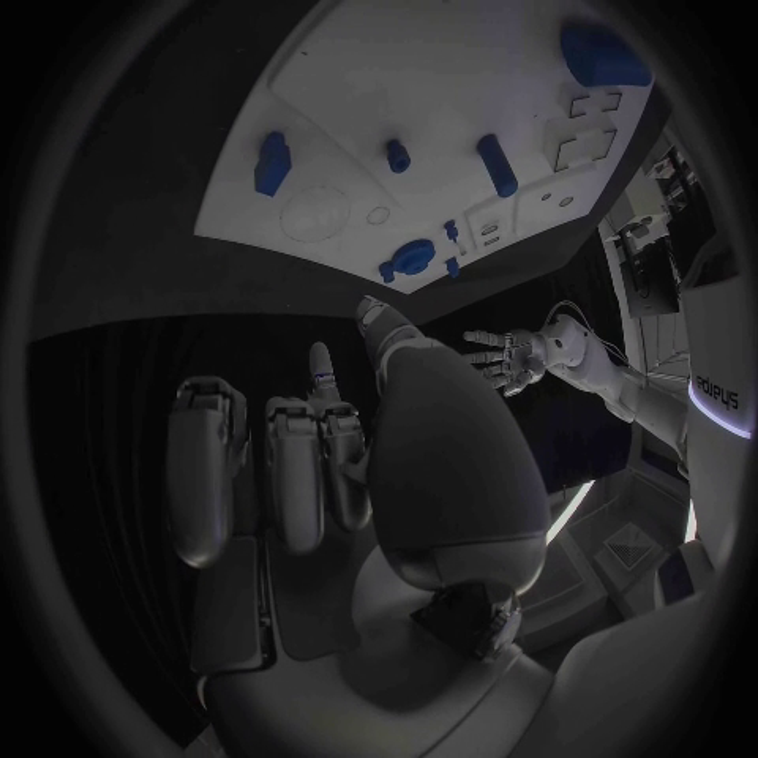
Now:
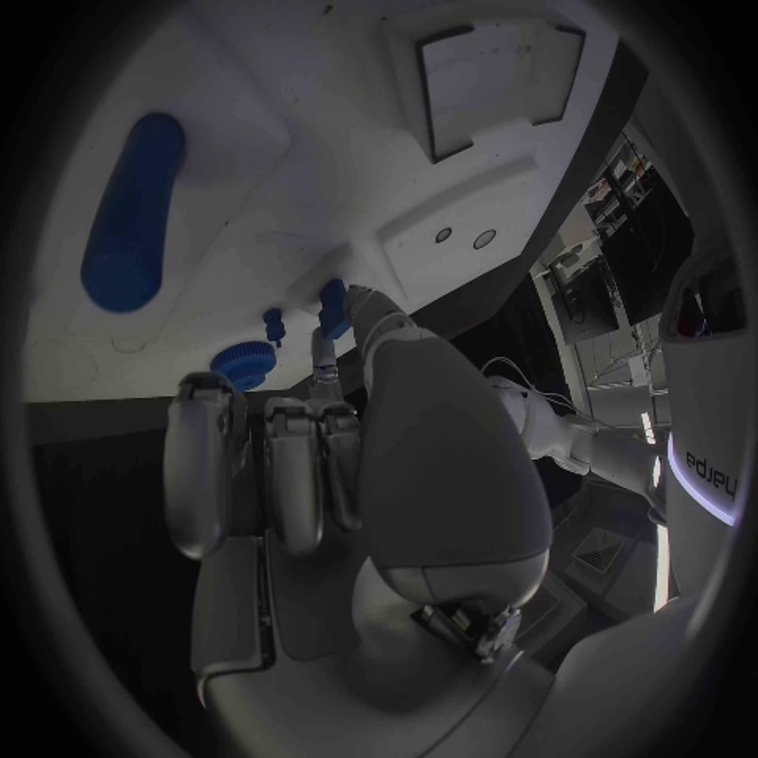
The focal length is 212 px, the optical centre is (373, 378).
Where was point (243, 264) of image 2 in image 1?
[461, 192]
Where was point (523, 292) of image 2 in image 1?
[592, 251]
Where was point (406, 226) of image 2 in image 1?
[531, 191]
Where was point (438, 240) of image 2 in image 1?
[542, 199]
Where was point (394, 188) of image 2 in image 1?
[530, 173]
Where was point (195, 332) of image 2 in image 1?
[411, 223]
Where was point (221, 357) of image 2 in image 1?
[409, 247]
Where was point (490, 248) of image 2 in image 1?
[568, 208]
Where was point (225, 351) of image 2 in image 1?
[411, 243]
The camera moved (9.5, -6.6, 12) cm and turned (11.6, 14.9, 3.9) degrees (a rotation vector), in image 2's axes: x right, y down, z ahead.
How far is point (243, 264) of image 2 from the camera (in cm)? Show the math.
In image 1: (461, 192)
Lens distortion: too large to triangulate
Depth by eye ≈ 9.1 cm
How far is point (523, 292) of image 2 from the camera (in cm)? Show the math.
In image 1: (592, 251)
Lens distortion: too large to triangulate
Depth by eye ≈ 117.9 cm
